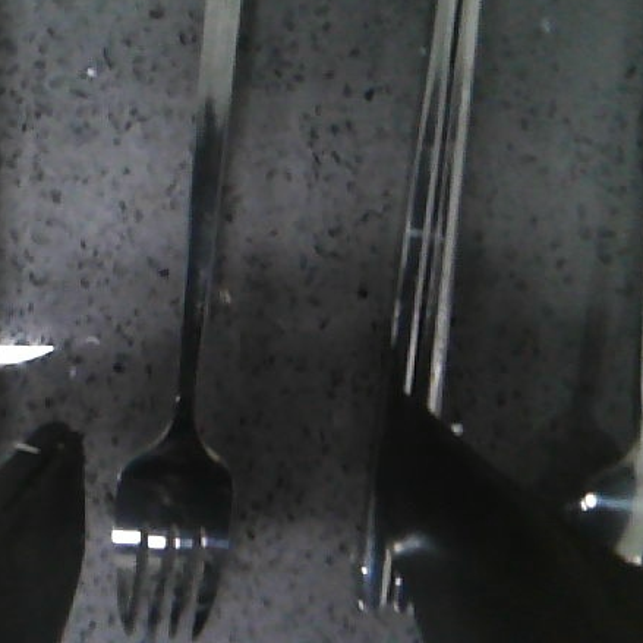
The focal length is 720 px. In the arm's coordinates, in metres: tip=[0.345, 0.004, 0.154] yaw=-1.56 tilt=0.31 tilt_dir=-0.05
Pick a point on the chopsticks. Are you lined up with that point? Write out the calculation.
Chopsticks: at (437, 233)
Spot straight below the gripper: (236, 413)
Error right in the picture ≈ 0.043 m
Error up in the picture ≈ 0.038 m
Picture right, in the arm's axes = (cos(yaw), sin(yaw)) = (cos(-1.56), sin(-1.56)) = (0.011, -1.000)
Picture up, in the arm's axes = (-sin(yaw), cos(yaw)) = (1.000, 0.011)
Move = error right × picture right + error up × picture up = 0.043 × (0.011, -1.000) + 0.038 × (1.000, 0.011) = (0.038, -0.043) m
New position = tip + move = (0.345, 0.004) + (0.038, -0.043) = (0.383, -0.039) m
Distance to move = √(0.038² + (-0.043)²) = 0.057 m
Lined up (within 0.02 m)? 0.057 ≥ 0.02, so no
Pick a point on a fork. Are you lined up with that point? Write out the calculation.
Fork: at (186, 425)
Spot straight below the gripper: (236, 413)
Error right in the picture ≈ -0.011 m
Error up in the picture ≈ -0.002 m
Picture right, in the arm's axes = (cos(yaw), sin(yaw)) = (cos(-1.56), sin(-1.56)) = (0.011, -1.000)
Picture up, in the arm's axes = (-sin(yaw), cos(yaw)) = (1.000, 0.011)
Move = error right × picture right + error up × picture up = -0.011 × (0.011, -1.000) + (-0.002) × (1.000, 0.011) = (-0.002, 0.011) m
New position = tip + move = (0.345, 0.004) + (-0.002, 0.011) = (0.343, 0.015) m
Distance to move = √((-0.002)² + 0.011²) = 0.011 m
Lined up (within 0.02 m)? 0.011 < 0.02, so yes
